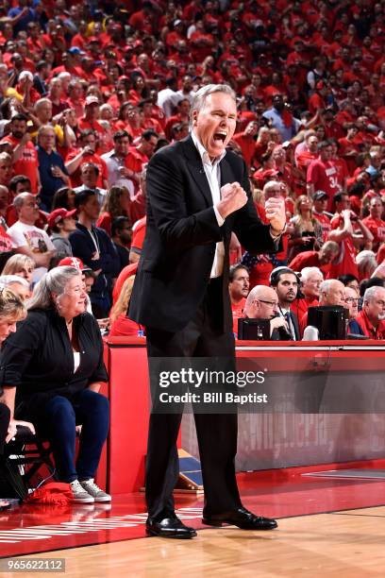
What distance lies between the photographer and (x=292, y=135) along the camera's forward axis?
26931mm

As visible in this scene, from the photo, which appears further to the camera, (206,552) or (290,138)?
(290,138)

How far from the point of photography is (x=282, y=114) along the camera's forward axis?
2698cm

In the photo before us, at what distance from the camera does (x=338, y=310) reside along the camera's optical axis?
11087 millimetres

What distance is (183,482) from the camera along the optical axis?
9309mm

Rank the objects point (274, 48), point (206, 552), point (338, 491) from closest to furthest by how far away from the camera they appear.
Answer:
point (206, 552) < point (338, 491) < point (274, 48)

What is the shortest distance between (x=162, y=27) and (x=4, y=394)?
77.2ft

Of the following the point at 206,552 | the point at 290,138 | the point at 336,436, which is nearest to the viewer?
the point at 206,552

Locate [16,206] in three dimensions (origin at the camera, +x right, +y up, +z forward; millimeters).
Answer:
(-1413, 663, 14362)

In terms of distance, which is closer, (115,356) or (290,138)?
(115,356)

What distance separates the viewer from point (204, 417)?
6.77m

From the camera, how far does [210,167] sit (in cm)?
683

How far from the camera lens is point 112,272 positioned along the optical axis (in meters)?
14.8

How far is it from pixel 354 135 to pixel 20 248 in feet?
47.0

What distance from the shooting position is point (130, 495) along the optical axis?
363 inches

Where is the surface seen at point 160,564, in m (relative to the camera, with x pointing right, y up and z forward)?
(-0.10, -0.88, 5.71)

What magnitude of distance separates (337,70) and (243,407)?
23.7 m

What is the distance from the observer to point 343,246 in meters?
17.7

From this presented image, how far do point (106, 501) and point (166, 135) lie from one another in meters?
15.2

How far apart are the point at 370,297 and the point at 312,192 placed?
8.95 meters

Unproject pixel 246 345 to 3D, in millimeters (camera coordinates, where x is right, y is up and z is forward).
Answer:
(298, -308, 9809)

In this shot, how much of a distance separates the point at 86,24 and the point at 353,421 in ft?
62.4

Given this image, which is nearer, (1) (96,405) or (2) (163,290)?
(2) (163,290)
